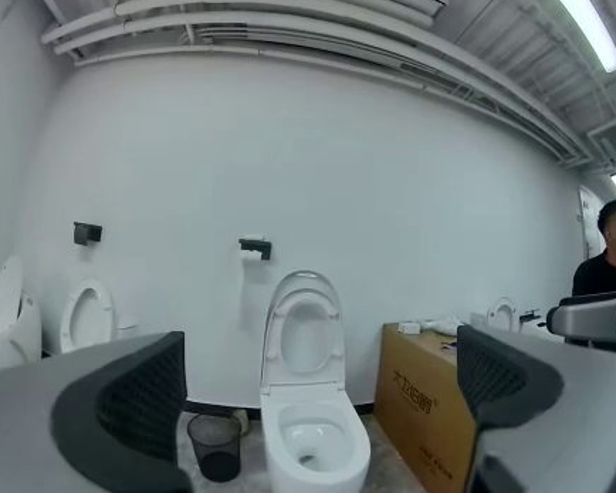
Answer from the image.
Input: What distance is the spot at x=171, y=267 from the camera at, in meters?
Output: 1.147 meters.
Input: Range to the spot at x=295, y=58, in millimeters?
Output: I'd say 1245 millimeters.
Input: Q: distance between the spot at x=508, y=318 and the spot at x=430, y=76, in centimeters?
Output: ~206.9 centimeters
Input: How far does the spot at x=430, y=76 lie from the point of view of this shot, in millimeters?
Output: 1326 millimeters, roughly.
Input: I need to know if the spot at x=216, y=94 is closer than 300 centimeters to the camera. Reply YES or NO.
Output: YES
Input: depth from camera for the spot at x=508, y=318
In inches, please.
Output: I'd say 46.1 inches.
